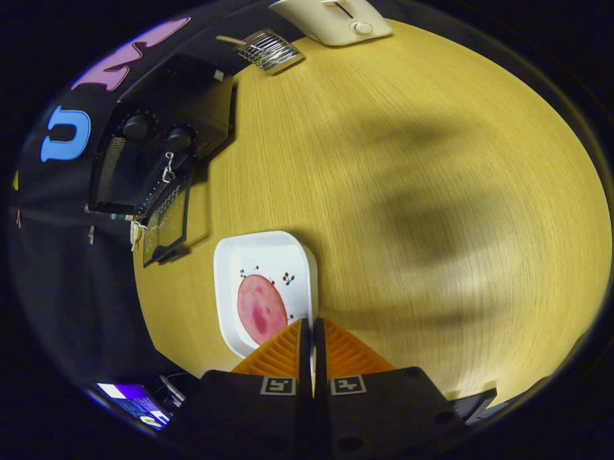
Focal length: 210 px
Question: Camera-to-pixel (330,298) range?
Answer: Roughly 171 millimetres.

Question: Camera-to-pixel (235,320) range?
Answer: Roughly 211 millimetres.

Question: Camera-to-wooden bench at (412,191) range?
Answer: Roughly 149 millimetres.

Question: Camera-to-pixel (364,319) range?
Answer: Roughly 153 millimetres.

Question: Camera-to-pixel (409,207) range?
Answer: Roughly 149 millimetres.

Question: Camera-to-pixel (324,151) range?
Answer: Roughly 196 millimetres.

